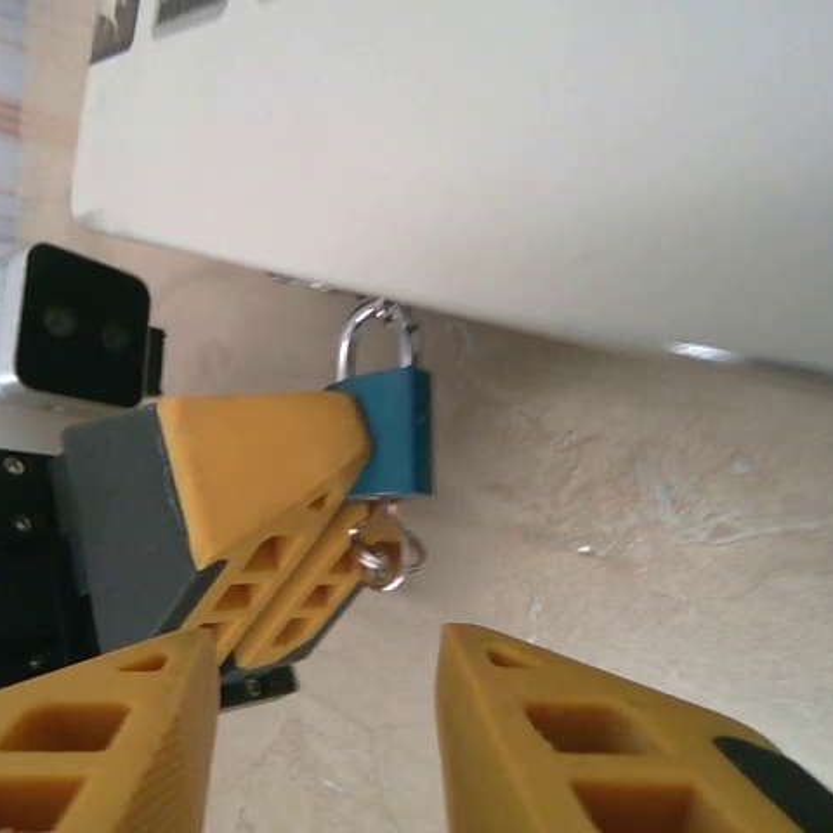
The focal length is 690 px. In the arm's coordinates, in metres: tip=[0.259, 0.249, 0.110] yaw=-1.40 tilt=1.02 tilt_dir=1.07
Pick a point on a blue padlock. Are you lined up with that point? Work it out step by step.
Blue padlock: pixel (394, 398)
Going straight down, the gripper lands at: (671, 586)
Gap right in the image ≈ -0.018 m
Gap up in the image ≈ 0.040 m
Image right, in the arm's axes = (cos(yaw), sin(yaw)) = (cos(-1.40), sin(-1.40)) = (0.170, -0.985)
Image up, in the arm's axes = (-sin(yaw), cos(yaw)) = (0.985, 0.170)
Move = gap right × image right + gap up × image up = -0.018 × (0.170, -0.985) + 0.040 × (0.985, 0.170) = (0.036, 0.025) m
Goal = tip + move = (0.259, 0.249) + (0.036, 0.025) = (0.295, 0.274) m
Distance to move = √(0.036² + 0.025²) = 0.044 m
Lined up (within 0.02 m)? 0.044 ≥ 0.02, so no
